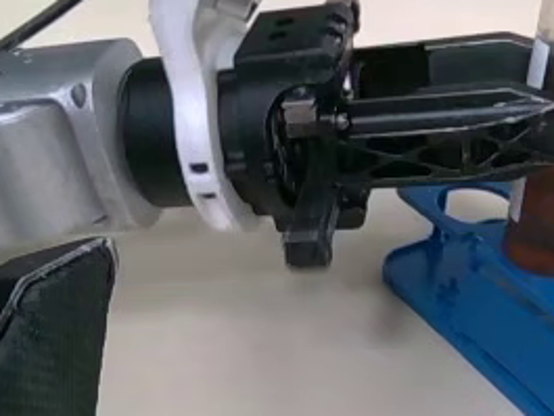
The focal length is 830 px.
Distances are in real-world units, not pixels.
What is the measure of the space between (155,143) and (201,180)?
0.020 metres

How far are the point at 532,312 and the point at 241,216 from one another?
96 mm

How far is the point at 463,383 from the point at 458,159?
91 mm

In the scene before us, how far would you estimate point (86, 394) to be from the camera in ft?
0.298

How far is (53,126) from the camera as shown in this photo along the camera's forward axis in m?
0.237

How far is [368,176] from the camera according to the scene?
9.01 inches

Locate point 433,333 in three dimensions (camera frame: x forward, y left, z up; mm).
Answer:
(295, -57, -46)

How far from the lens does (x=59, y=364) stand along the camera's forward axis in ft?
0.272

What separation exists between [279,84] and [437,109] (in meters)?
0.043

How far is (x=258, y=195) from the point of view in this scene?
0.778 ft

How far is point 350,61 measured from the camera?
9.72 inches

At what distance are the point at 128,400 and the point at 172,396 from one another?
0.045 feet

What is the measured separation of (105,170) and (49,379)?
0.169m

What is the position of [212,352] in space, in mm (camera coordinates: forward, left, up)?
(282, 22, -50)

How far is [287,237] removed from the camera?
223 mm

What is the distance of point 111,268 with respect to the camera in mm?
106

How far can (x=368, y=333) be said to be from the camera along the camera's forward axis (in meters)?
0.294

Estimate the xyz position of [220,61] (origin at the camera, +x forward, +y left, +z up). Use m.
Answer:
(0.229, 0.015, 0.040)
